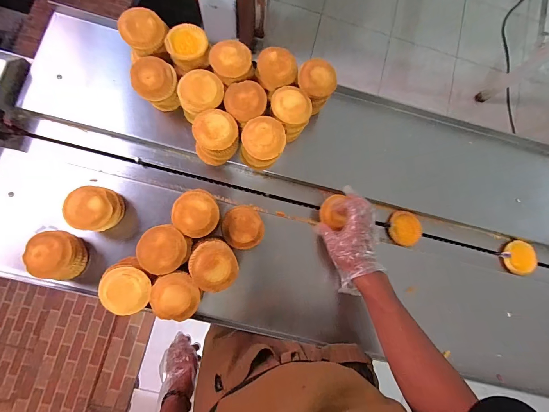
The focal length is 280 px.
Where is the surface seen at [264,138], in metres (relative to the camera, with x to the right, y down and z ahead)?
(-0.017, -0.113, 0.473)

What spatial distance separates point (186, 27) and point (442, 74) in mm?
1492

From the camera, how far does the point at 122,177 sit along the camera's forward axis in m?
0.537

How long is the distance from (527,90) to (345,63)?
0.966m

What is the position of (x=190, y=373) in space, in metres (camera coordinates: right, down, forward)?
(-0.163, 0.321, 0.546)

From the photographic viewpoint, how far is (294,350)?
0.443 m

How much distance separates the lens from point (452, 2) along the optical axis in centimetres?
148.1

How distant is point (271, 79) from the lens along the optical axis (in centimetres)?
49.7

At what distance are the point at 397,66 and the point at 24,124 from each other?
162.3 cm

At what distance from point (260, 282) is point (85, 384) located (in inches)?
43.47

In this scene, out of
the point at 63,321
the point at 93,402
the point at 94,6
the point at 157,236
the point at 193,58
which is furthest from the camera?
the point at 94,6

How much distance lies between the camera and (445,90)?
1.510 meters

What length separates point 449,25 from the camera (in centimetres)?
150.9

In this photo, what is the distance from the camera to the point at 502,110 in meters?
1.535

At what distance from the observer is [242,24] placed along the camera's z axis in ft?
4.084

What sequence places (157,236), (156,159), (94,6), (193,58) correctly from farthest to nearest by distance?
1. (94,6)
2. (156,159)
3. (193,58)
4. (157,236)

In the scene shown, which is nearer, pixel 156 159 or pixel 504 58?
pixel 156 159

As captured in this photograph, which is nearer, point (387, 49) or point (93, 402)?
point (93, 402)

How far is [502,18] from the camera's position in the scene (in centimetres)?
160.1

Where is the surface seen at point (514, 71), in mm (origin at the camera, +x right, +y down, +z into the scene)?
(1248, -699, 1474)

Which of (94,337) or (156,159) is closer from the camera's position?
(156,159)

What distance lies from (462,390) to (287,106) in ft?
1.568

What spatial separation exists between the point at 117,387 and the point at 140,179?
1.096 metres
